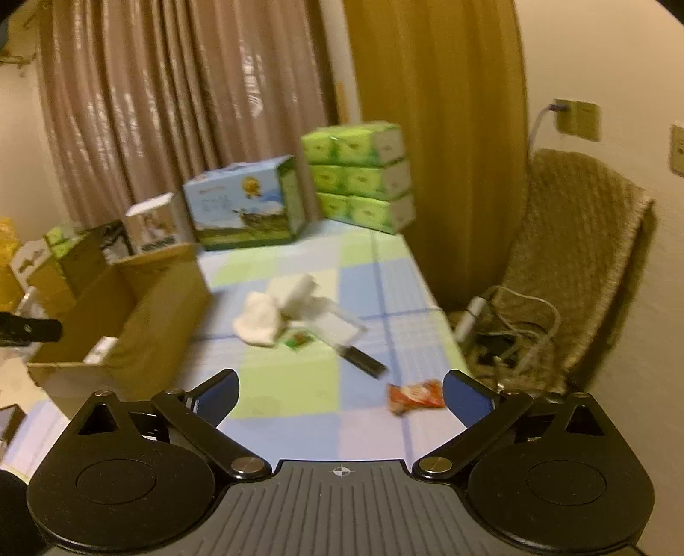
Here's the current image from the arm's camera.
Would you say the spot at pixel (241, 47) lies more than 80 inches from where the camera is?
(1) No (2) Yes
1
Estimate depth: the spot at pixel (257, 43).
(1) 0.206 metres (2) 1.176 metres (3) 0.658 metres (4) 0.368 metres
2
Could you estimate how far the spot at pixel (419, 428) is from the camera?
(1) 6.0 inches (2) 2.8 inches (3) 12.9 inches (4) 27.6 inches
3
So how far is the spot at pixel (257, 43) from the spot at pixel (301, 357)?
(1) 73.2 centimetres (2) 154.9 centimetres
2
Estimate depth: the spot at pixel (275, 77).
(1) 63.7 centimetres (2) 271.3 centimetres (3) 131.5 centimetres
3
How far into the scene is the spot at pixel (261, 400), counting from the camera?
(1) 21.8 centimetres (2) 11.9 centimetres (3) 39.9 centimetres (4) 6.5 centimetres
3
